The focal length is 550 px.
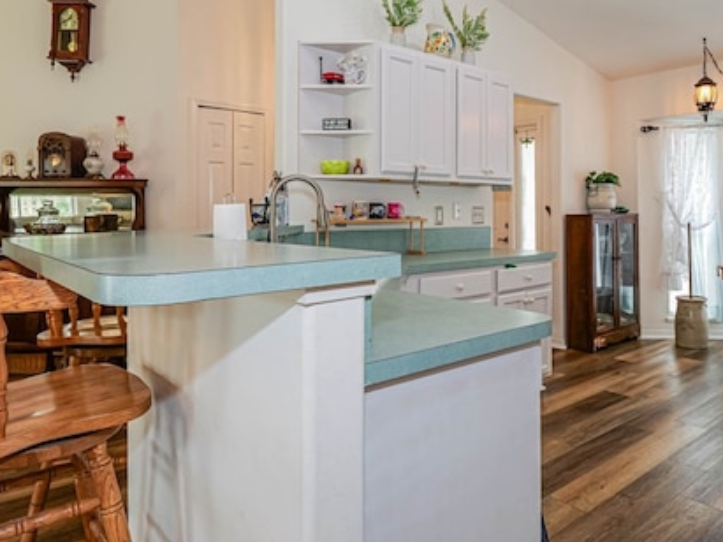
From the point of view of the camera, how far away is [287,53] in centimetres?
313

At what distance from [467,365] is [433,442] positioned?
0.61ft

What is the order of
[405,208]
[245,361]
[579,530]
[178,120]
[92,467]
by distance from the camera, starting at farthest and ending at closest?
1. [178,120]
2. [405,208]
3. [579,530]
4. [92,467]
5. [245,361]

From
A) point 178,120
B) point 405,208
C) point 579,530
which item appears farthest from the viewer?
point 178,120

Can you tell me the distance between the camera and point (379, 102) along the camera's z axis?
10.4 feet

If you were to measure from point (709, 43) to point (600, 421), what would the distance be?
3.36m

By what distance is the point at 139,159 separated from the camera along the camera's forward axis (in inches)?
181

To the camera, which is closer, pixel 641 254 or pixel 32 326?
pixel 32 326

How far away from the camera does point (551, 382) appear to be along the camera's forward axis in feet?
12.9

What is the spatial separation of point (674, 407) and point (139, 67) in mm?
4635

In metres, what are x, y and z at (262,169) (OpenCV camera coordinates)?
(-0.86, -0.92, 5.04)

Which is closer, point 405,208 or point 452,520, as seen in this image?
point 452,520

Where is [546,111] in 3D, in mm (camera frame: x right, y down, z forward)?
(1747, -1504, 4931)

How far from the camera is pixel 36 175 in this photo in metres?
4.41

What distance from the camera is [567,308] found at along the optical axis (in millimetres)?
4875

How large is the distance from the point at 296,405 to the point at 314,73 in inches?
105

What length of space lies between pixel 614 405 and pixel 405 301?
2.34 meters

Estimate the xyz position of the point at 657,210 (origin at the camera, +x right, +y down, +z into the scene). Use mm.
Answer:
(2952, -601, 5155)

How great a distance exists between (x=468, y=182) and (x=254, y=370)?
2933mm

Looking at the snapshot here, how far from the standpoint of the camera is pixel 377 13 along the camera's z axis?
3492 millimetres

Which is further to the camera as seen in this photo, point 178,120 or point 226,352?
point 178,120

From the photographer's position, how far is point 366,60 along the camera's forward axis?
3.16 metres

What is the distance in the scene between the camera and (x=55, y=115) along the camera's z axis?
4.52 m
